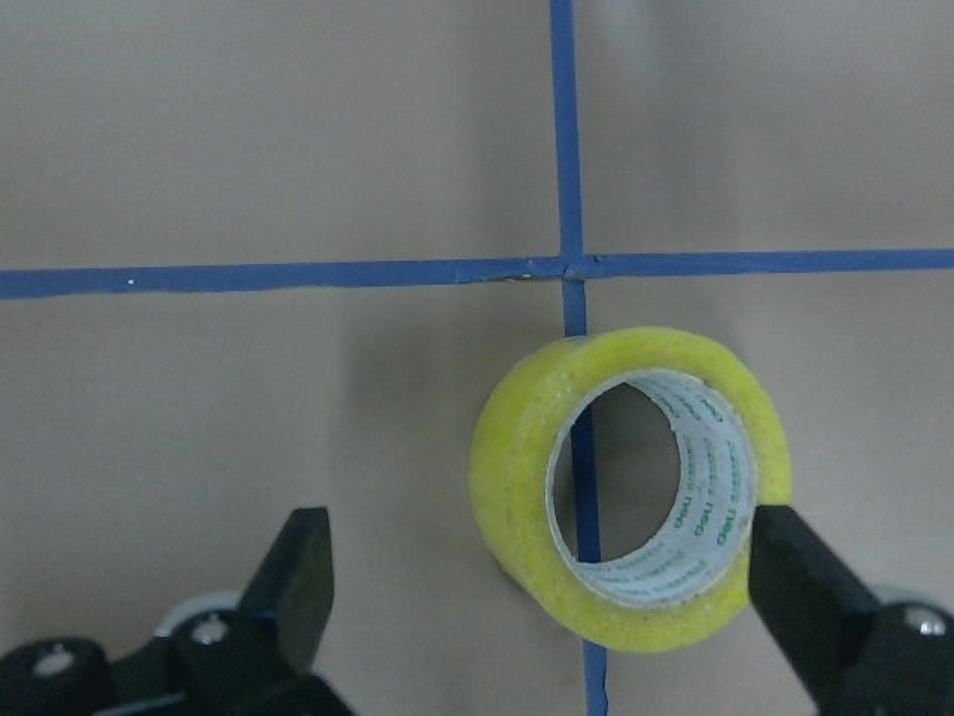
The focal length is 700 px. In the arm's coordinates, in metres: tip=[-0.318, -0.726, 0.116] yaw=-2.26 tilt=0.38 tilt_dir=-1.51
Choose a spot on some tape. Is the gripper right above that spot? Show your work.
Tape: at (671, 592)
Where the gripper would land: (441, 469)
Offset right in the picture: about 0.073 m
Offset up in the picture: about -0.042 m
Picture right, in the arm's axes = (cos(yaw), sin(yaw)) = (cos(-2.26), sin(-2.26)) = (-0.636, -0.772)
Picture up, in the arm's axes = (-sin(yaw), cos(yaw)) = (0.772, -0.636)
Move = offset right * picture right + offset up * picture up = 0.073 * (-0.636, -0.772) + (-0.042) * (0.772, -0.636) = (-0.079, -0.030) m
New position = tip + move = (-0.318, -0.726) + (-0.079, -0.030) = (-0.397, -0.756) m
Distance to move = sqrt((-0.079)^2 + (-0.030)^2) = 0.085 m
Lined up (within 0.02 m)? 0.085 >= 0.02, so no
